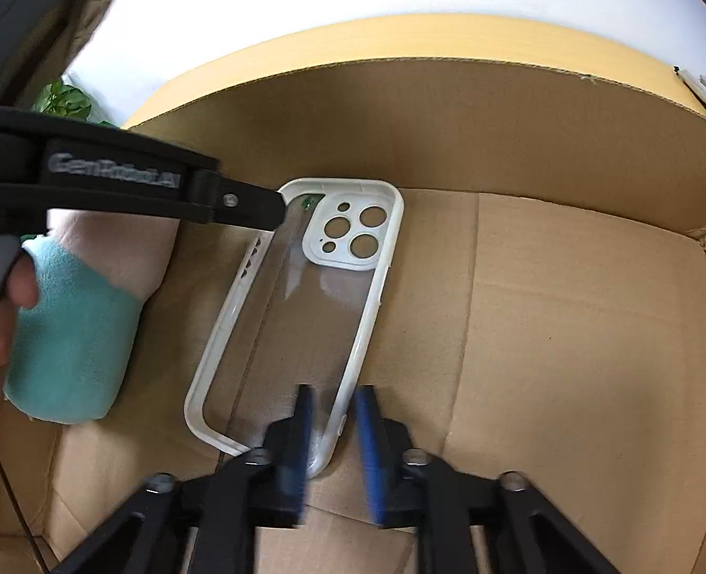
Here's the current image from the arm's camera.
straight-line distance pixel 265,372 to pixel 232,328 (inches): 1.3
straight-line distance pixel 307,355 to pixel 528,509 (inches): 4.6
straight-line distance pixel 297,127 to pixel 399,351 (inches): 5.2
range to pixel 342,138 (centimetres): 16.5
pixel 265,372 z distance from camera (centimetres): 15.3
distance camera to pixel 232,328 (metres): 0.166
